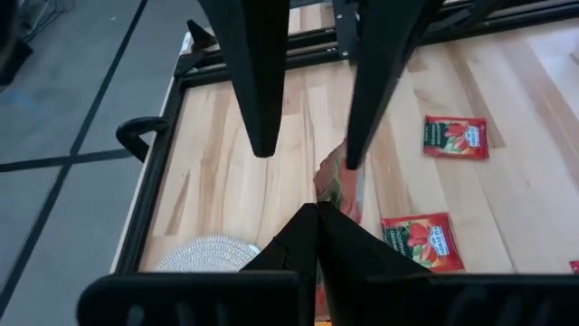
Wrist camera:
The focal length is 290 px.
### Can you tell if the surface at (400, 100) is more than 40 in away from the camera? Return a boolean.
false

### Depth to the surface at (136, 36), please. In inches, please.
95.6 in

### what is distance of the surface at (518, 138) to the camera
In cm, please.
36.6 cm

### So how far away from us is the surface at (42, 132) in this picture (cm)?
203.8 cm

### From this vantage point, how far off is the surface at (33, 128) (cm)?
209.4 cm

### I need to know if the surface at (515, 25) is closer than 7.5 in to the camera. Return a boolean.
false

